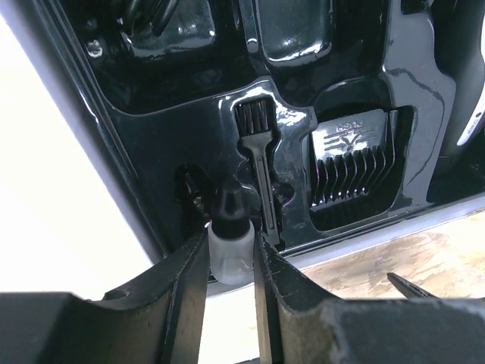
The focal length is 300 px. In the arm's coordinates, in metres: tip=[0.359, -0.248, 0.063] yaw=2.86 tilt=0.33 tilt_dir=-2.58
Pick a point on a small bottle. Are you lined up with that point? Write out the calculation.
Small bottle: at (231, 229)
Spot straight below the gripper: (231, 233)
Offset right in the image ~ -0.003 m
Offset up in the image ~ 0.020 m
Image right, in the arm's axes = (cos(yaw), sin(yaw)) = (cos(2.86), sin(2.86)) = (-0.961, 0.278)
Image up, in the arm's axes = (-sin(yaw), cos(yaw)) = (-0.278, -0.961)
Move = offset right * image right + offset up * image up = -0.003 * (-0.961, 0.278) + 0.020 * (-0.278, -0.961) = (-0.003, -0.020) m
Goal = tip + move = (0.359, -0.248) + (-0.003, -0.020) = (0.356, -0.268) m
Length of the move = sqrt((-0.003)**2 + (-0.020)**2) = 0.02022 m
Lined up (within 0.02 m)? 0.02022 >= 0.02, so no
